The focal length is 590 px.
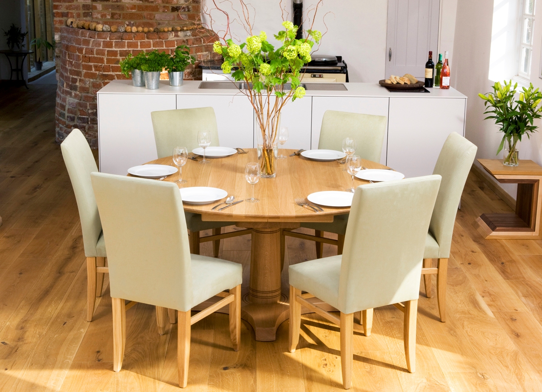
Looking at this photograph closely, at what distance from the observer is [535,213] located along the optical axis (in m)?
3.94

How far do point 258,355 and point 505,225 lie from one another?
7.32ft

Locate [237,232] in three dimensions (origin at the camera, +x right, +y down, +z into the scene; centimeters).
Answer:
(-19, 21, 336)

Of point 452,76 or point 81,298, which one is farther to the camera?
point 452,76

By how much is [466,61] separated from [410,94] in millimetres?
2085

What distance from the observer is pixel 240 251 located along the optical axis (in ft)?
12.4

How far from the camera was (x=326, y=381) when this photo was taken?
246 cm

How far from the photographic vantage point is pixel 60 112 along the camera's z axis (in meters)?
6.50

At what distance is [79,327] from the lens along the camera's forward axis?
2.84 metres

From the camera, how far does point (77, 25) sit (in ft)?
19.8

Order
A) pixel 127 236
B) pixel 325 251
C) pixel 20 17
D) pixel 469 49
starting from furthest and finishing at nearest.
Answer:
pixel 20 17 → pixel 469 49 → pixel 325 251 → pixel 127 236

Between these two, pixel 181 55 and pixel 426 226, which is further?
pixel 181 55

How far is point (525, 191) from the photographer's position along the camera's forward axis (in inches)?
160

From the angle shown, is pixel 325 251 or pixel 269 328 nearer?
pixel 269 328

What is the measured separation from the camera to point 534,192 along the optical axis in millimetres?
3916

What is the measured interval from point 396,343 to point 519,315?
71 centimetres

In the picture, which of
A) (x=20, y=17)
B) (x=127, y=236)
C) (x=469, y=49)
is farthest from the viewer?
(x=20, y=17)

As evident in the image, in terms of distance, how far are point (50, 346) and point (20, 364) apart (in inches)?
6.4

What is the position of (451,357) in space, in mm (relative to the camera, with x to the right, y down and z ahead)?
(800, 714, 2617)

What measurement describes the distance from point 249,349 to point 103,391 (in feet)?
2.16

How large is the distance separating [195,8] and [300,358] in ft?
15.3

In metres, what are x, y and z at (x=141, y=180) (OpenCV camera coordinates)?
(-0.46, -0.05, 2.10)

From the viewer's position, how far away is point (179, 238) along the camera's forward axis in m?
2.16
